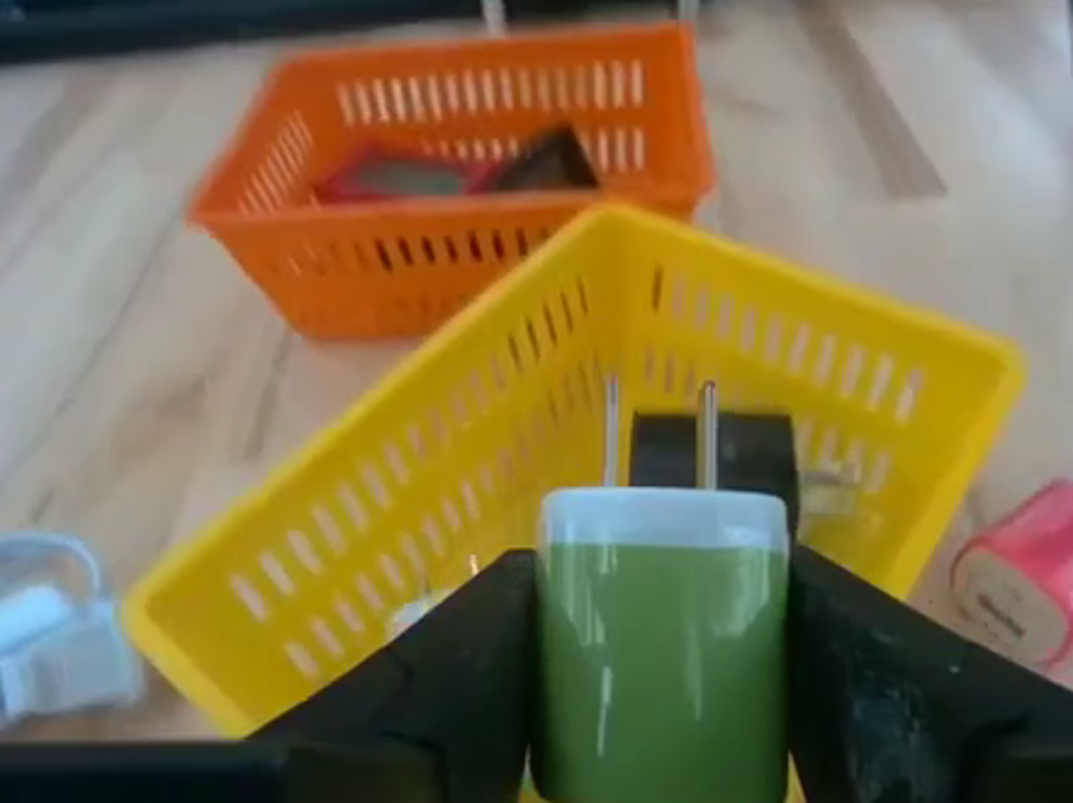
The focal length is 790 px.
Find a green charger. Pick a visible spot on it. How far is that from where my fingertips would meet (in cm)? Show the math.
Where the fingertips would meet: at (657, 583), depth ≈ 11.0 cm
Green charger: at (663, 556), depth ≈ 8.8 cm
Ahead = object depth − fingertip depth = 8.8 − 11.0 = -2.2 cm
Right of the fingertips ≈ -0.1 cm
Down from the fingertips ≈ -0.7 cm
Distance = √(ahead² + right² + down²) = √((-2.2)² + (-0.1)² + (-0.7)²) = 2.3 cm
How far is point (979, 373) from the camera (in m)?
0.166
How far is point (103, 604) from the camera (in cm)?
17.9
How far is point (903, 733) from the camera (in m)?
0.068
